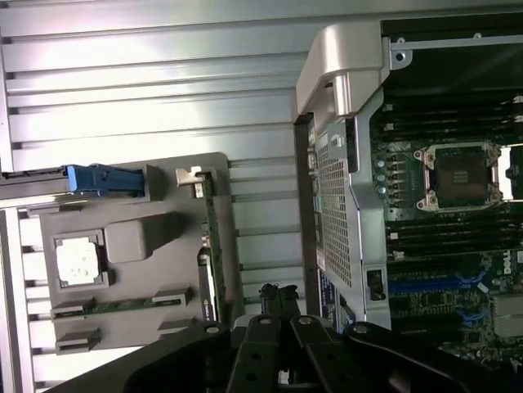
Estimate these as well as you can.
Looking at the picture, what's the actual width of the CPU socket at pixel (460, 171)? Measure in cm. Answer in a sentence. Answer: The CPU socket at pixel (460, 171) measures 8.3 centimetres across.
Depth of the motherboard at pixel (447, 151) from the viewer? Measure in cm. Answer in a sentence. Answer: The distance between the lens and the motherboard at pixel (447, 151) is 35.5 centimetres.
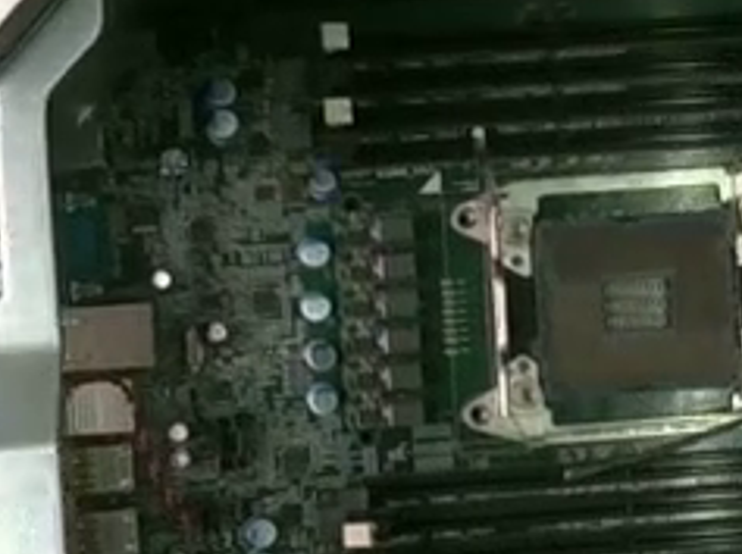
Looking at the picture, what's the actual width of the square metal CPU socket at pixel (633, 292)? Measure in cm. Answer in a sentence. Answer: The square metal CPU socket at pixel (633, 292) measures 5.9 centimetres across.
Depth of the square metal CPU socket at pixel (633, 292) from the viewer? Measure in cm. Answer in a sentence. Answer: The distance between the lens and the square metal CPU socket at pixel (633, 292) is 35.2 centimetres.
